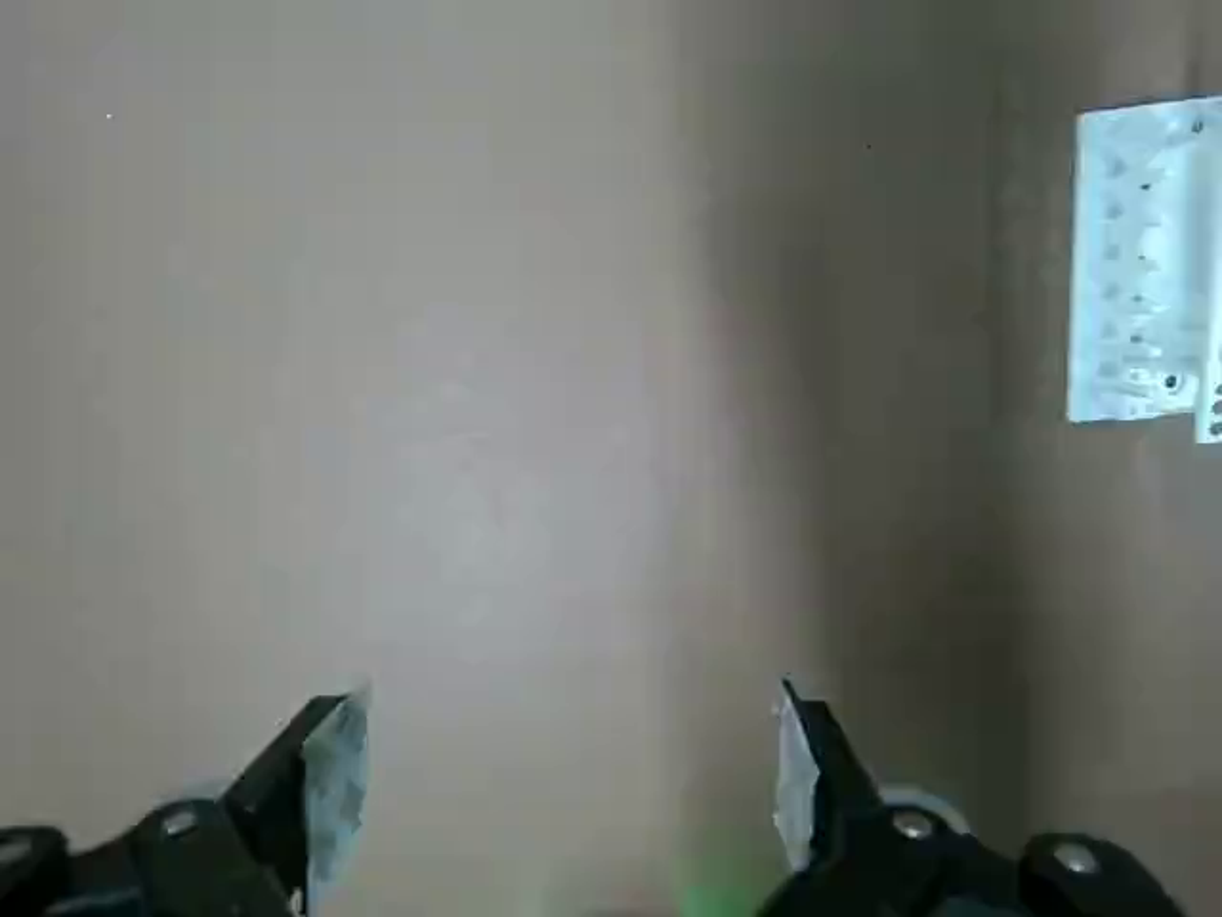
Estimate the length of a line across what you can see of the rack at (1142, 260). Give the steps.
Physical span ~ 22.2 cm
Opposite edges: (1143, 104), (1143, 419)
Span in the image = 419 - 104 = 315 px
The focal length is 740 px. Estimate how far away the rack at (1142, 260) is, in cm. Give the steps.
Distance = focal length * physical span / span in the image = 740 * 22.2 / 315 = 52.2 cm
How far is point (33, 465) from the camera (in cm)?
59.0
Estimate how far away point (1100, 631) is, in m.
0.61
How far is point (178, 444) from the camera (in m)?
0.58
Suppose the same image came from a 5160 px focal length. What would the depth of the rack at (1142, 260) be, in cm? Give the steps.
Distance = focal length * physical span / span in the image = 5160 * 22.2 / 315 = 363.7 cm
